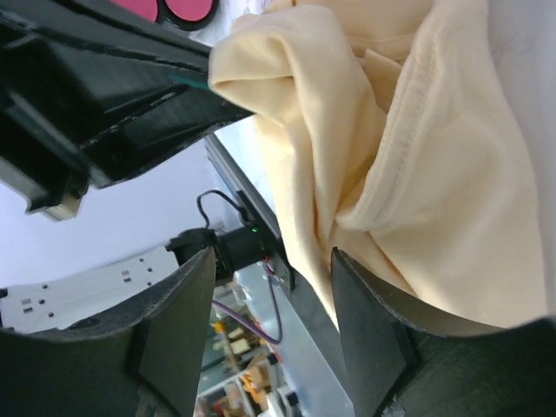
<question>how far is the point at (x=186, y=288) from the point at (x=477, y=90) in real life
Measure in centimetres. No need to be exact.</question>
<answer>12 centimetres</answer>
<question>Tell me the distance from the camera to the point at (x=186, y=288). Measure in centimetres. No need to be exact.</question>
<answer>10 centimetres</answer>
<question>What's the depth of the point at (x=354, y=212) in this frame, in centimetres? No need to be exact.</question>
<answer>13 centimetres</answer>
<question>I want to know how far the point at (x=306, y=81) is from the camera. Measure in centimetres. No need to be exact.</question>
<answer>12 centimetres</answer>
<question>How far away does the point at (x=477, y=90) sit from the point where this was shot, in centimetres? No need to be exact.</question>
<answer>11 centimetres</answer>
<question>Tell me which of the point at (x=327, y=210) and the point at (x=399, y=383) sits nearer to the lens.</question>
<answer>The point at (x=399, y=383)</answer>
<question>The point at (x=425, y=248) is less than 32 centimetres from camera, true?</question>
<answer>Yes</answer>
